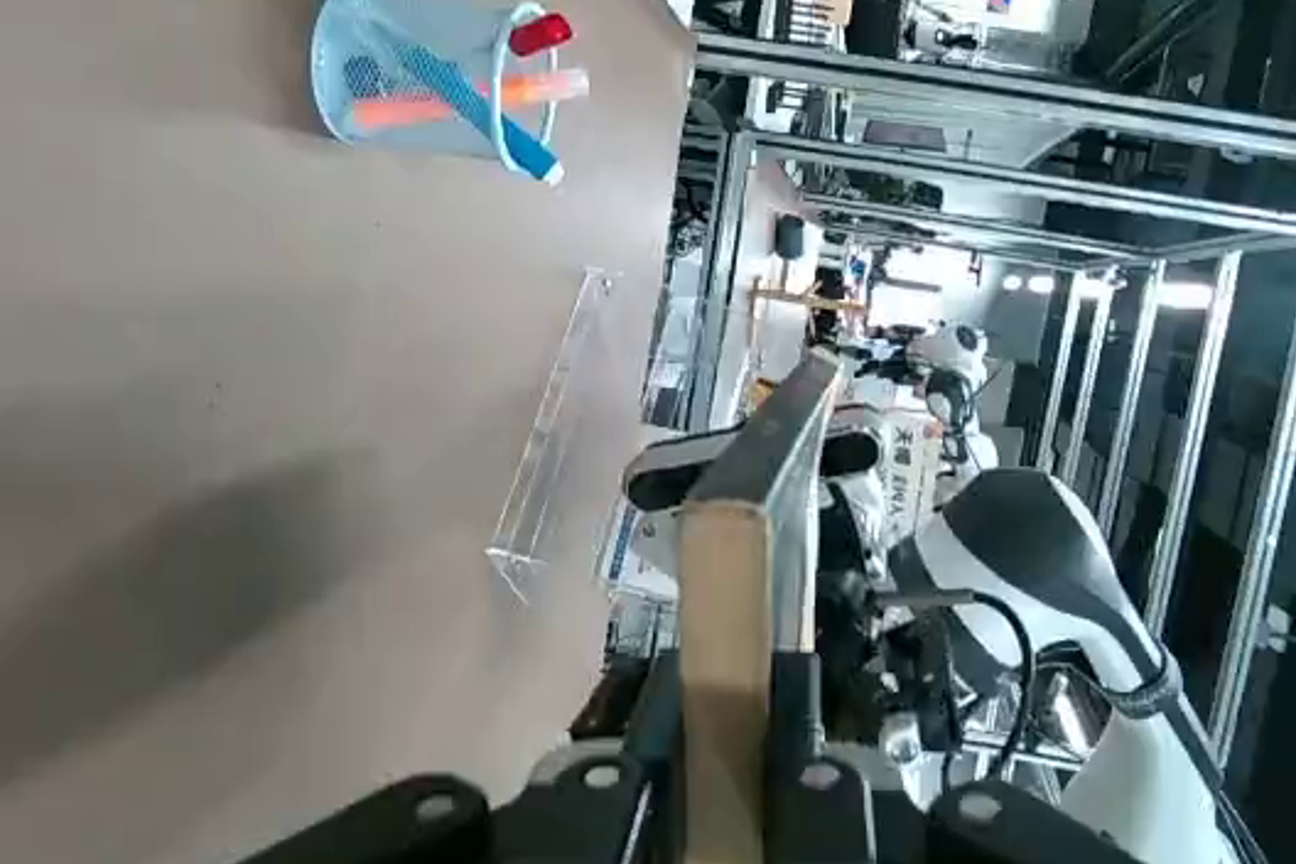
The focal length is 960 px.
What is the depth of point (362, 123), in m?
0.503
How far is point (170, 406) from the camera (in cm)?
41.8
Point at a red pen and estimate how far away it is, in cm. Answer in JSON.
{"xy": [543, 33], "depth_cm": 46.4}
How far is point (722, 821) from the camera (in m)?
0.123
